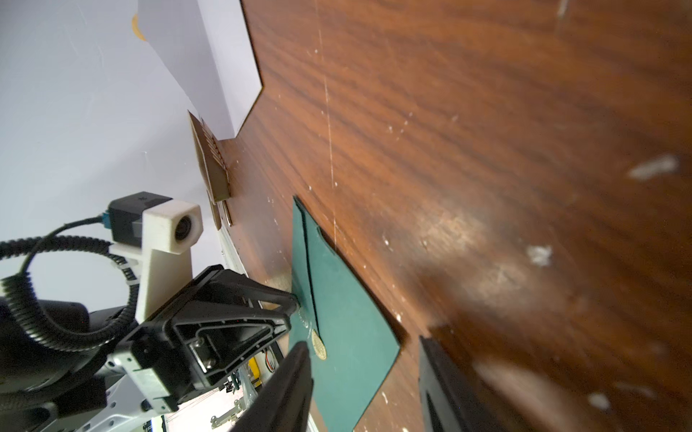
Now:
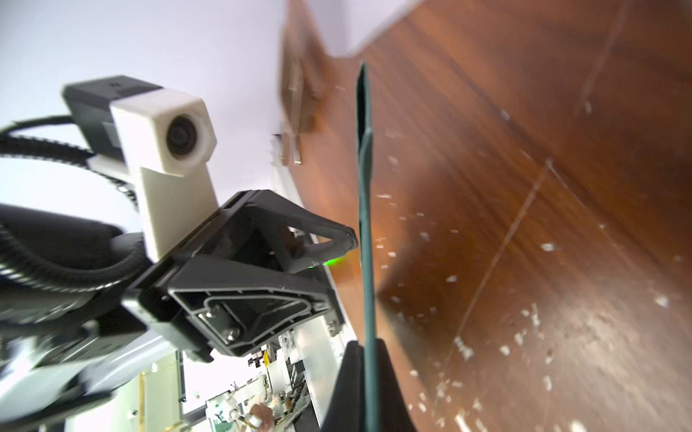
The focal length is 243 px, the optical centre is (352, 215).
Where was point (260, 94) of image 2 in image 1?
[174, 153]
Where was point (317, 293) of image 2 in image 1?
moved
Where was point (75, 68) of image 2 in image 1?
out of view
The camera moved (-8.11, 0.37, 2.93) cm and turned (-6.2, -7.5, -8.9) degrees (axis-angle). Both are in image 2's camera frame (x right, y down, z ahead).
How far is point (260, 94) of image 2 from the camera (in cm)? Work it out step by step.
Match in image 1: (174, 153)
Lens distortion: small, but non-square pixels can throw off triangulation
Estimated depth: about 46.6 cm
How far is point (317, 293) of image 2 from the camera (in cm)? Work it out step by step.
Match in image 1: it moved, so can't triangulate
Estimated depth: about 13.0 cm
